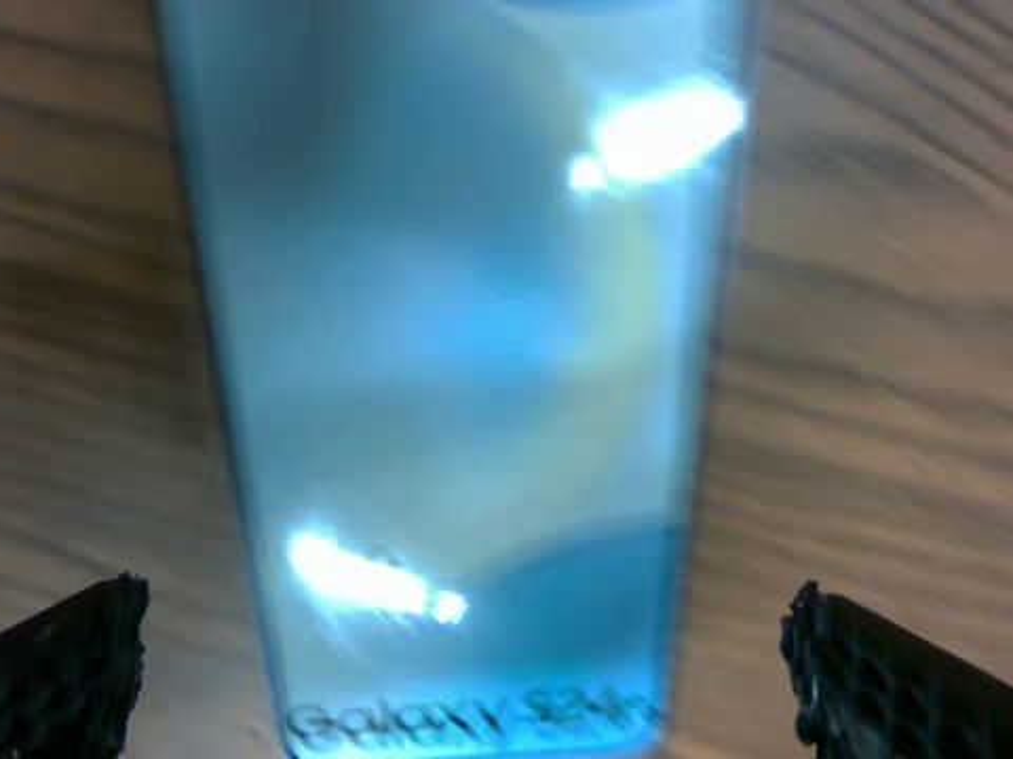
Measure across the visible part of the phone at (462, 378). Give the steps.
True size ≈ 8.2 cm
Edge pixels: (218, 378), (703, 378)
Size in the image = 703 − 218 = 485 px
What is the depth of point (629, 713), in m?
0.134
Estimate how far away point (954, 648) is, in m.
0.146
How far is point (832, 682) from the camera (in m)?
0.089
